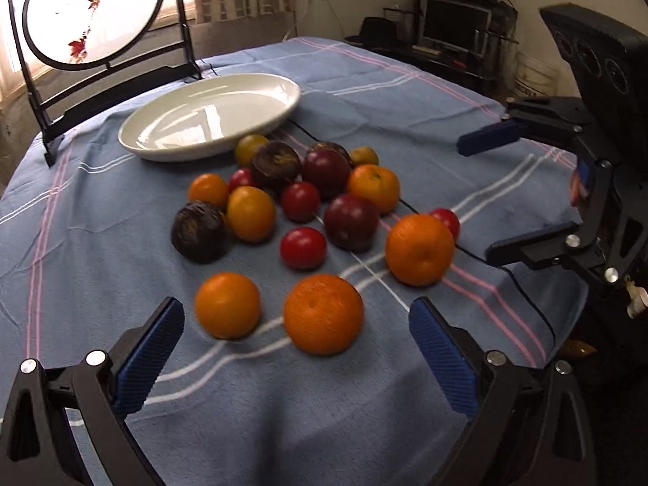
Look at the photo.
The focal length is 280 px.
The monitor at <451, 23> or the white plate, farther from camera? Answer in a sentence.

I'd go with the monitor.

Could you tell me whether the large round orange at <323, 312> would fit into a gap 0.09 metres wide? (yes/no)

yes

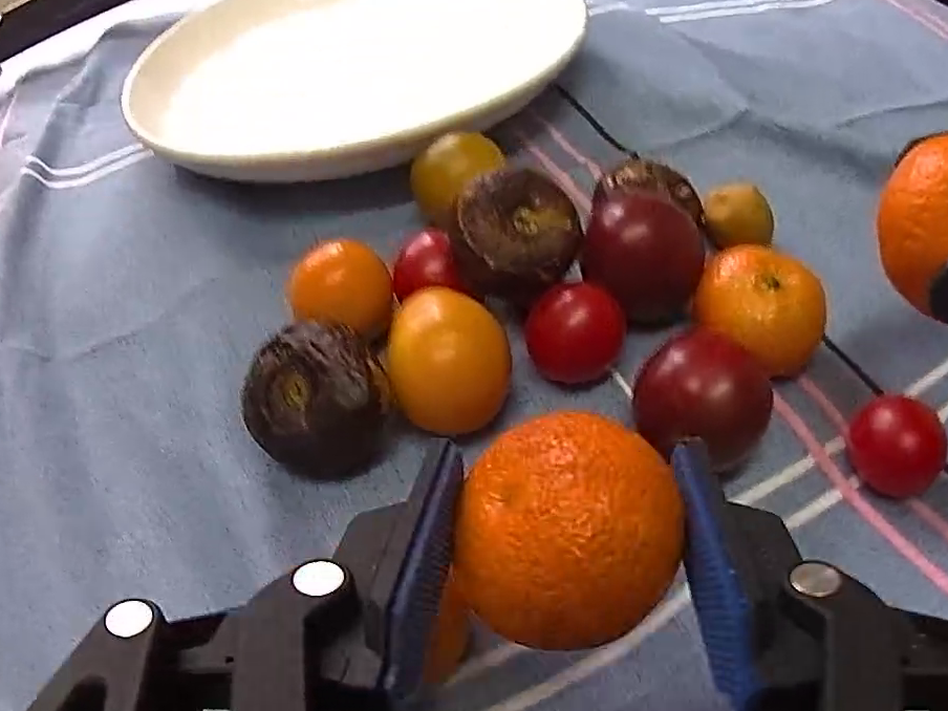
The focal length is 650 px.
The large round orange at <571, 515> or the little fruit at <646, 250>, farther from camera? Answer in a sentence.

I'd go with the little fruit.

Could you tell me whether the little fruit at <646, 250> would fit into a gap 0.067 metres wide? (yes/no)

yes

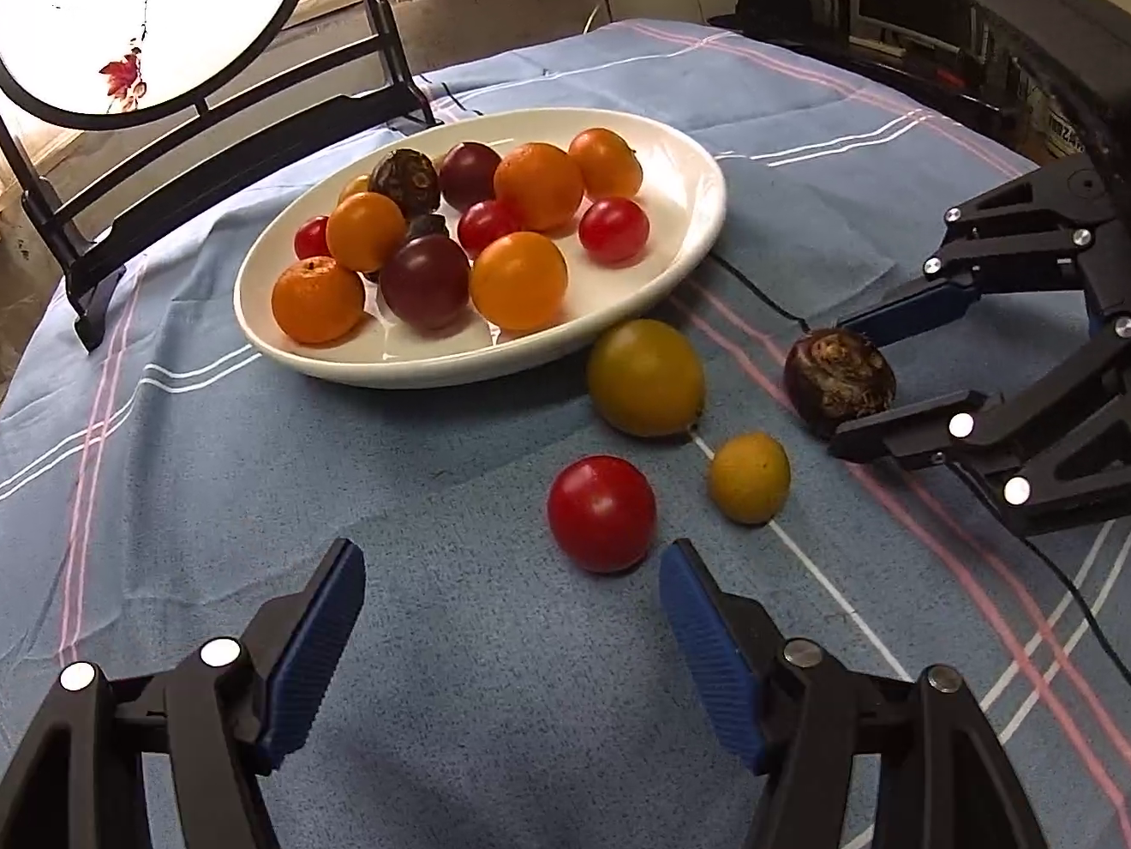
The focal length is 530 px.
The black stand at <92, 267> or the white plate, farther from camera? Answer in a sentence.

I'd go with the black stand.

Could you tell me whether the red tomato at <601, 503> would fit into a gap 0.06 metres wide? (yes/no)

yes

